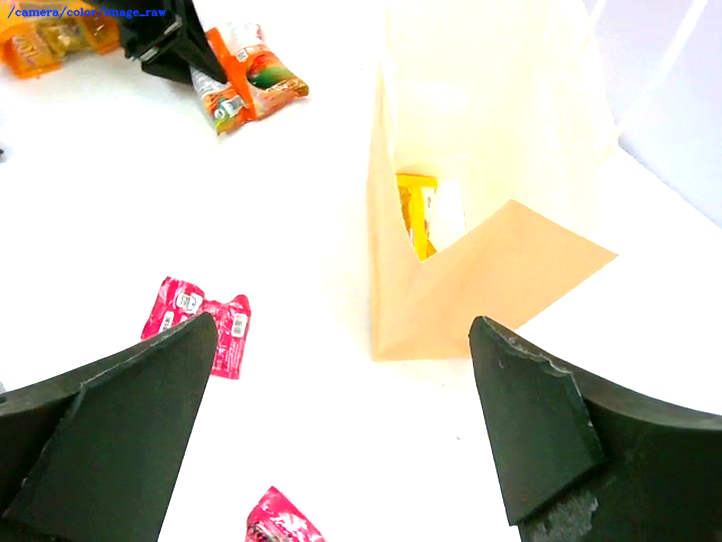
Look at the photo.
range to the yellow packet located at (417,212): 18.3 inches
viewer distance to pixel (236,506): 15.7 inches
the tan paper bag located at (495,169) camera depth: 16.3 inches
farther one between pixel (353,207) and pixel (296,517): pixel (353,207)
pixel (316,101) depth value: 21.9 inches
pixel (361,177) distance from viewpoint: 20.5 inches
